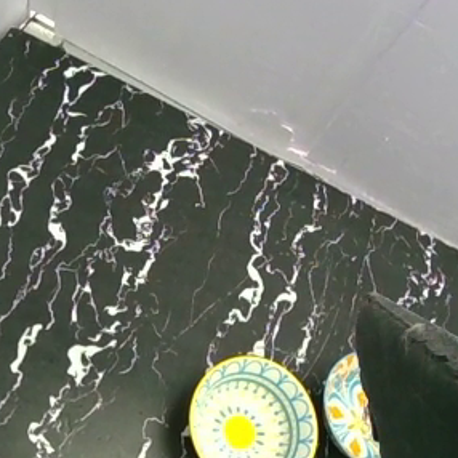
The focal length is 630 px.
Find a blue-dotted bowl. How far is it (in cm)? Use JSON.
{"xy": [252, 412], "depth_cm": 60.8}
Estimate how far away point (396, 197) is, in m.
0.800
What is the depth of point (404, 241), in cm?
79.1
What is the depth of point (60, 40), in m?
0.793
